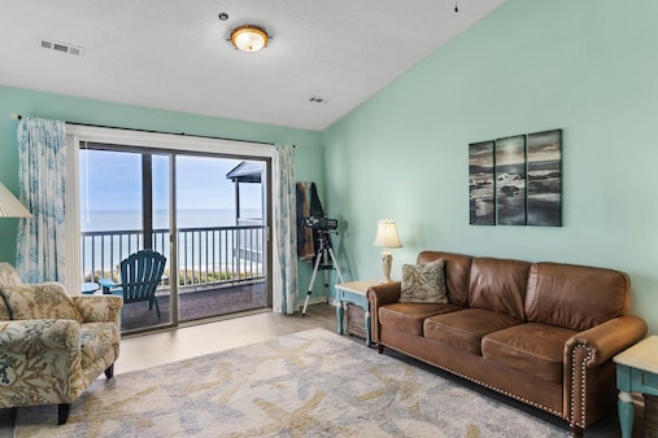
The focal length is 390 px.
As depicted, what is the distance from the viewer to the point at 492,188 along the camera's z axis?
344cm

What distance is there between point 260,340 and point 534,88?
3501mm

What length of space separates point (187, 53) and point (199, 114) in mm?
1187

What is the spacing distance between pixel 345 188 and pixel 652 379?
12.5ft

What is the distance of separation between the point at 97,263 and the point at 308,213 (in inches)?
99.8

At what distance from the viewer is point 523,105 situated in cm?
320

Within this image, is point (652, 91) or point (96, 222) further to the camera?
point (96, 222)

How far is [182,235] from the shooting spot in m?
5.25

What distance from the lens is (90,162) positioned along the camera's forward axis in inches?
163

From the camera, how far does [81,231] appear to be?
4.08 meters

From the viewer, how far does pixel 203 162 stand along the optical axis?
4845mm

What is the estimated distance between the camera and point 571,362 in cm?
218

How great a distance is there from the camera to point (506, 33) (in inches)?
129

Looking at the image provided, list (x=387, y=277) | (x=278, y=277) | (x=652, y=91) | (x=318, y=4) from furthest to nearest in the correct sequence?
(x=278, y=277) > (x=387, y=277) > (x=318, y=4) > (x=652, y=91)

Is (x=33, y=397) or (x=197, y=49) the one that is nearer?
(x=33, y=397)

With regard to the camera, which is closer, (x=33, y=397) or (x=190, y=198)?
(x=33, y=397)

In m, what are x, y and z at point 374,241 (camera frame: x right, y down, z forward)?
(0.56, 0.27, 4.66)

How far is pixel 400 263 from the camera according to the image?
4.47 m

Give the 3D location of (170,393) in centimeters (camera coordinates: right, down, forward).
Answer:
(-114, 127, 295)

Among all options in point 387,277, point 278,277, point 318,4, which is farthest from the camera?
point 278,277

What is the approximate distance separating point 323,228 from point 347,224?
0.39m

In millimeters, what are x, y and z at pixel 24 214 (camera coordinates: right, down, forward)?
(-2485, -41, 3354)

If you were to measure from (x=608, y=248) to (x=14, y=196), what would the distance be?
4872 mm
